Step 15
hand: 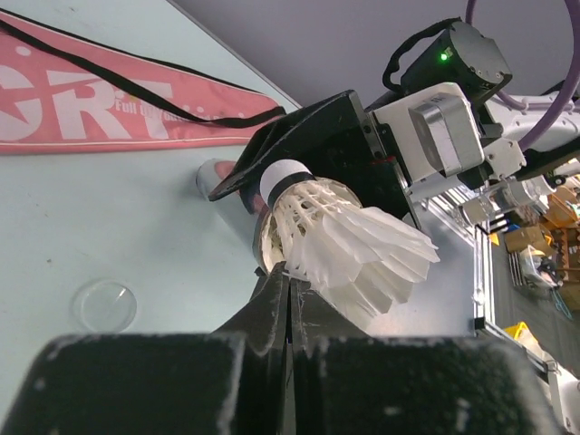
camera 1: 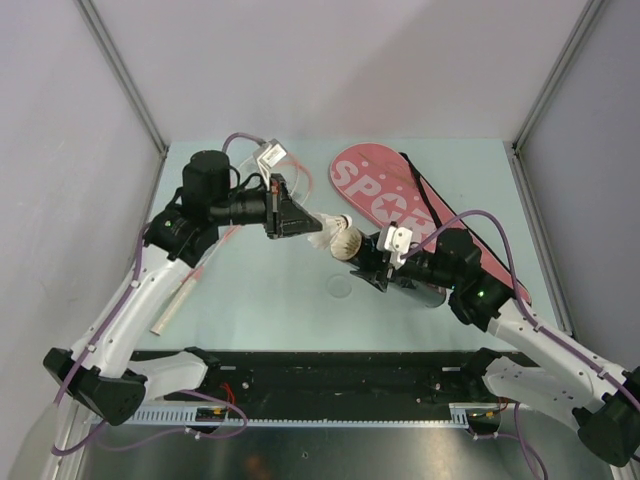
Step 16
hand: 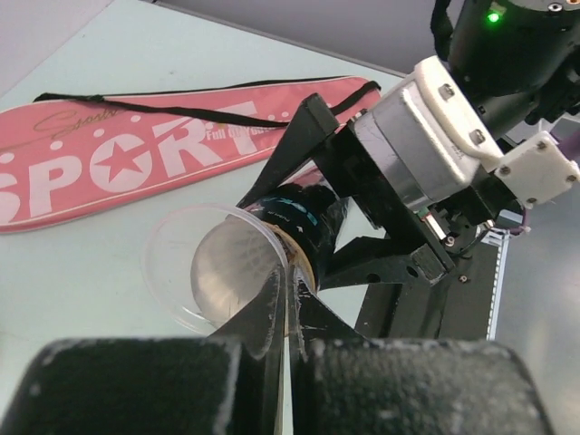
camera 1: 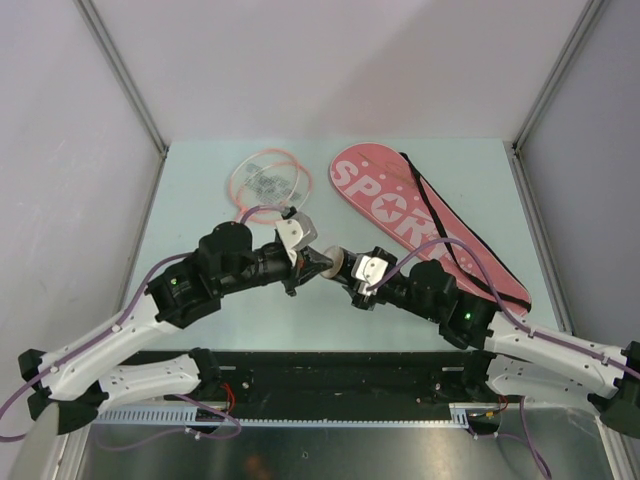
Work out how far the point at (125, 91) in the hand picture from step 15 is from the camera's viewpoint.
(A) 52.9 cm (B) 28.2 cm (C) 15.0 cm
A
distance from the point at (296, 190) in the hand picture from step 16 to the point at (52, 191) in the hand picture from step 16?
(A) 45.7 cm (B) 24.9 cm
A
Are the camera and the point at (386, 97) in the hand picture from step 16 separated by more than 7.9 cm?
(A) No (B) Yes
B
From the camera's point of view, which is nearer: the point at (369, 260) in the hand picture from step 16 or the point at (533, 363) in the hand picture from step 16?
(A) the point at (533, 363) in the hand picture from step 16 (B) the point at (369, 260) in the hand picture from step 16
B
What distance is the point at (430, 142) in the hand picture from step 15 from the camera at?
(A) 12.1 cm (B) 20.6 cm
B
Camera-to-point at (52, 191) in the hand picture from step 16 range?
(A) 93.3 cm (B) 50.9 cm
B
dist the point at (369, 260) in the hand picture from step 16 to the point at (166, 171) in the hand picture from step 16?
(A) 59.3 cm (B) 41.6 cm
B
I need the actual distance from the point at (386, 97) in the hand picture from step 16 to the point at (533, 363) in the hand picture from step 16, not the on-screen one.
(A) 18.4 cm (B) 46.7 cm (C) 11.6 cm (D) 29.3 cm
B
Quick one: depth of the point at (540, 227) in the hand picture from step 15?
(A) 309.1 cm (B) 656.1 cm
A
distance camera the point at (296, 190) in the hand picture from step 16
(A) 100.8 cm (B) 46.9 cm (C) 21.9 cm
C
